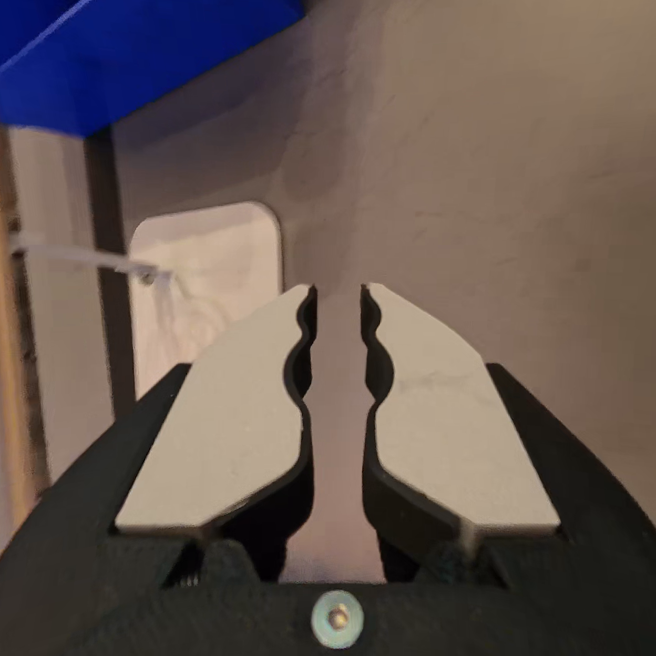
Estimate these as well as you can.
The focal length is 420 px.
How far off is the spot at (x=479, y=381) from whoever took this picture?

Roughly 3.5 in.

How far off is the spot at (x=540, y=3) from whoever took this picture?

Roughly 8.2 in.

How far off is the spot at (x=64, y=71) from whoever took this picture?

Roughly 11.7 in.

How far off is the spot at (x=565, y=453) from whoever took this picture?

Roughly 2.8 in.

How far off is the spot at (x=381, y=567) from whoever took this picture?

Roughly 11.0 in.

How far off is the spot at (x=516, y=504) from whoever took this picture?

Roughly 2.5 in.

